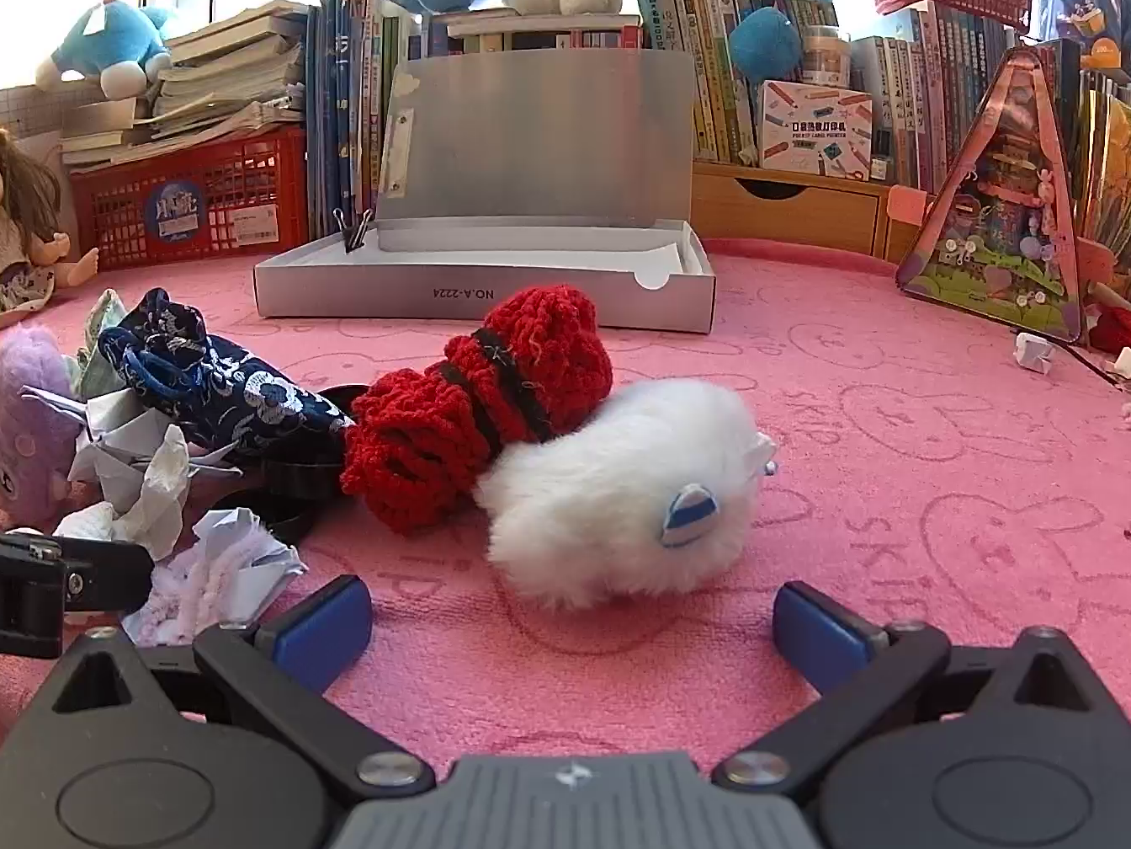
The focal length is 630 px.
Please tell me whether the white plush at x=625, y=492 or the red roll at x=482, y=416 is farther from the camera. the red roll
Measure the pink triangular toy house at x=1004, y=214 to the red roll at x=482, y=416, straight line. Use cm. roughly 50.0 cm
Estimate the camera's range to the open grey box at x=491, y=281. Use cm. roughly 35.4 cm
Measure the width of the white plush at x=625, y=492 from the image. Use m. roughly 0.052 m
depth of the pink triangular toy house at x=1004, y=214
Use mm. roughly 421 mm
